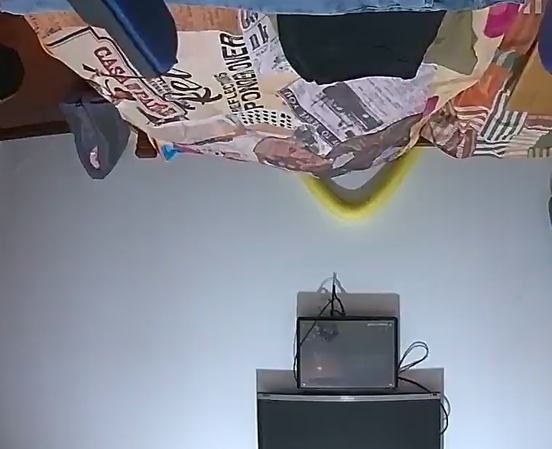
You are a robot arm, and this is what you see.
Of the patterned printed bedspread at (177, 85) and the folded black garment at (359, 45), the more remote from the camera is the patterned printed bedspread.
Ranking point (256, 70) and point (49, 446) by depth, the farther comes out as point (49, 446).
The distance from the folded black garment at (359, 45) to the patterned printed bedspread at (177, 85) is 0.35 m.
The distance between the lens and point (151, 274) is 1.94 m.
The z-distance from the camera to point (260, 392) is 1.71 m.
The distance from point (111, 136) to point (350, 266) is 1.21 m.
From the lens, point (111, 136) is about 1.91 m away.
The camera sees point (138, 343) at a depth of 1.89 m.
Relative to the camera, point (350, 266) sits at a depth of 1.79 m.
